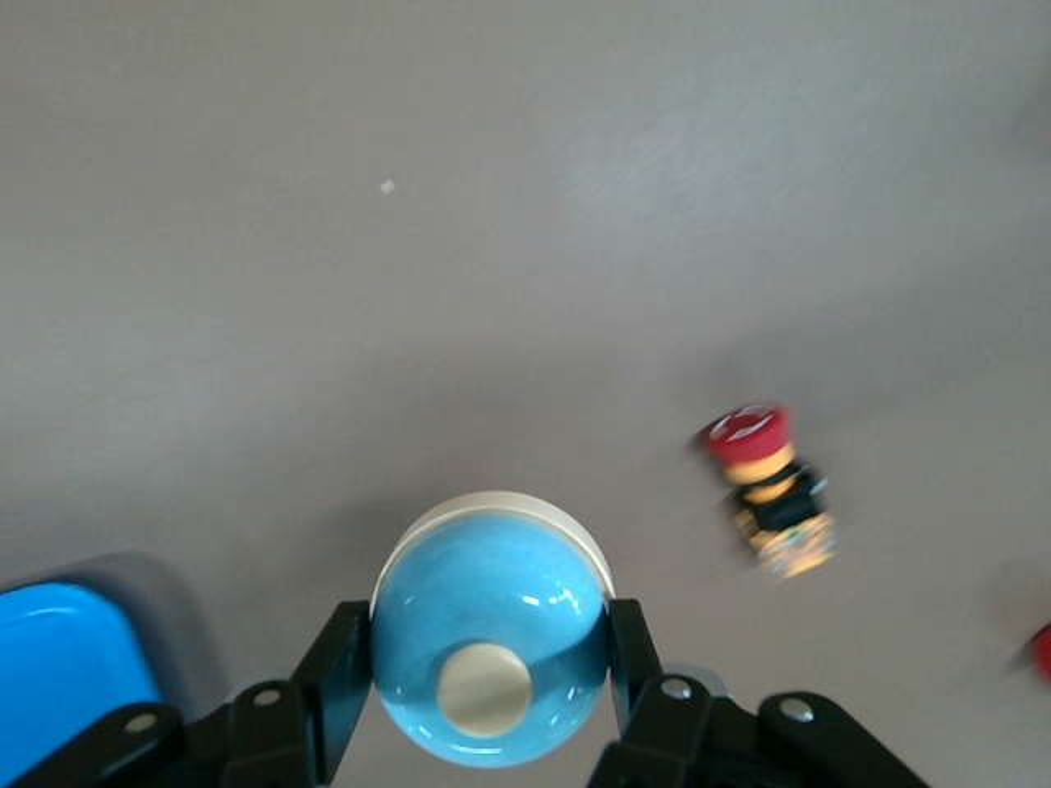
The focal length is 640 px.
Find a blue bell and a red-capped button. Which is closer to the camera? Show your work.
Blue bell: pixel (488, 655), depth ~ 13.1 cm
Red-capped button: pixel (767, 480), depth ~ 29.5 cm
Compare the depths: 13.1 < 29.5
Answer: blue bell
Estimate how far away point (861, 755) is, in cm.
9.3
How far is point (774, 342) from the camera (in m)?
0.312
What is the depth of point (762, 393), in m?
0.316
